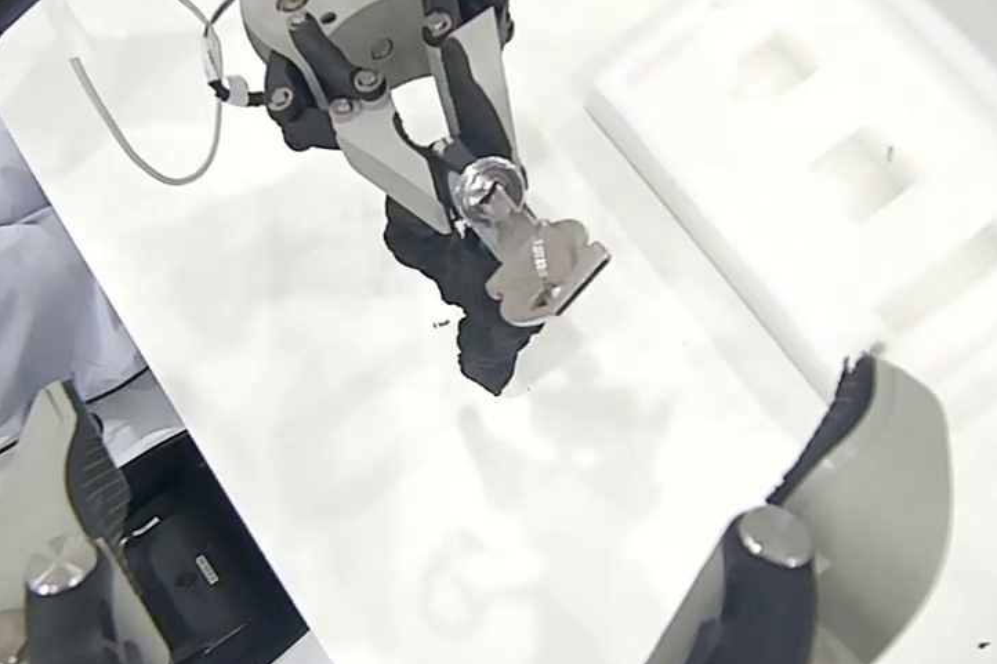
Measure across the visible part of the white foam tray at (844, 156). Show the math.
Actual size: about 22.0 cm
Edge pixels: (735, 287), (991, 66)
Size in the image = sqrt((991 - 735)^2 + (287 - 66)^2) = 338 px
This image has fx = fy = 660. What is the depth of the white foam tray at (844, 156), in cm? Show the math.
Distance from the camera = focal length * actual size / size in the image = 660 * 22.0 / 338 = 43.0 cm
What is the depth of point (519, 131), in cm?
49.3
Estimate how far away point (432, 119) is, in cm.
50.5
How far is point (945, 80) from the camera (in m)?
0.408
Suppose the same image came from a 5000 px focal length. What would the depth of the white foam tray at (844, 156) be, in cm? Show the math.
Distance from the camera = focal length * actual size / size in the image = 5000 * 22.0 / 338 = 325.4 cm
